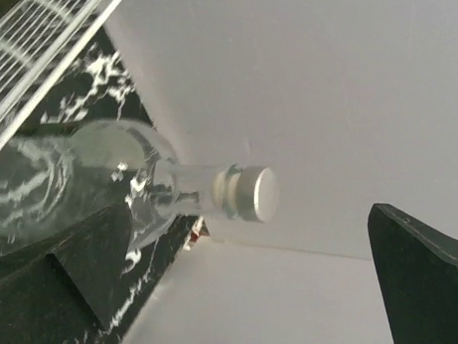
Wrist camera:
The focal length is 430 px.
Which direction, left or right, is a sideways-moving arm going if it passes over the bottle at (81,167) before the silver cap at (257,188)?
right
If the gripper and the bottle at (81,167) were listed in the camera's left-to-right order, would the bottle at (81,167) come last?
no
